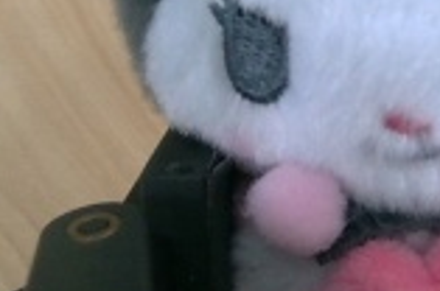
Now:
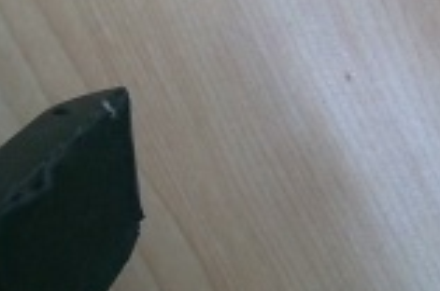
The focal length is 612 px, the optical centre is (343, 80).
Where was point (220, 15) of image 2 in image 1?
[26, 78]
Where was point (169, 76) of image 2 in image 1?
[0, 124]
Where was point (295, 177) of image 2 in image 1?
[94, 175]
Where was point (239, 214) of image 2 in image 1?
[61, 203]
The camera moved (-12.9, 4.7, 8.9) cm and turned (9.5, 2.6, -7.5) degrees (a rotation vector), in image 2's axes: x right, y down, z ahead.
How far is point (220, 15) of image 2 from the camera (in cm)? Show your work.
Same point in image 1: (26, 78)
Lens distortion: small
Corrected for the turn = (26, 78) rotated by (-9.5, -2.6, 7.5) degrees = (-16, 136)
Disparity in x = -16 − 220 = -236 px
Pixels from centre = -16 − 343 = -359 px
Depth = (focal length × move right − pixels from centre × move ahead) / disparity = (612 × (-12.9) − (-359) × 8.9) / (-236) = (-7894.8 − (-3195.1)) / (-236) = -4699.7 / (-236) = 19.9 cm
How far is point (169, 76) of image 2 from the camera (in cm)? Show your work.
Same point in image 1: (0, 124)
Lens distortion: small
Corrected for the turn = (0, 124) rotated by (-9.5, -2.6, 7.5) degrees = (-55, 181)
Disparity in x = -55 − 169 = -224 px
Pixels from centre = -55 − 343 = -398 px
Depth = (focal length × move right − pixels from centre × move ahead) / disparity = (612 × (-12.9) − (-398) × 8.9) / (-224) = (-7894.8 − (-3542.2)) / (-224) = -4352.6 / (-224) = 19.4 cm
